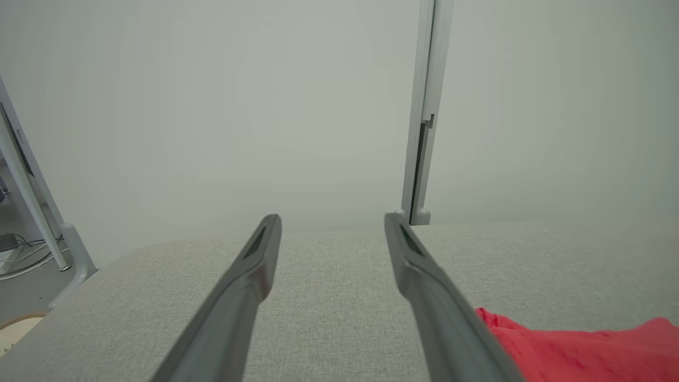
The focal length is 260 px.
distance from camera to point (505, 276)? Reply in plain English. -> In this image, the depth of point (505, 276) is roughly 11.8 inches.
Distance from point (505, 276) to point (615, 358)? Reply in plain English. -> The 3D distance between point (615, 358) and point (505, 276) comes to 5.7 inches.
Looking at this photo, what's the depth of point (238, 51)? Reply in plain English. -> The distance from the camera to point (238, 51) is 22.8 inches.
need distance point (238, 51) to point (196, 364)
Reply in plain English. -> Measured in 3D, the distance from point (238, 51) to point (196, 364) is 26.7 inches.
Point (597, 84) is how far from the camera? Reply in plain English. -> Point (597, 84) has a depth from the camera of 24.8 inches.
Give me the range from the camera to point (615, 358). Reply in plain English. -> Along the camera's viewing axis, point (615, 358) is 6.2 inches out.
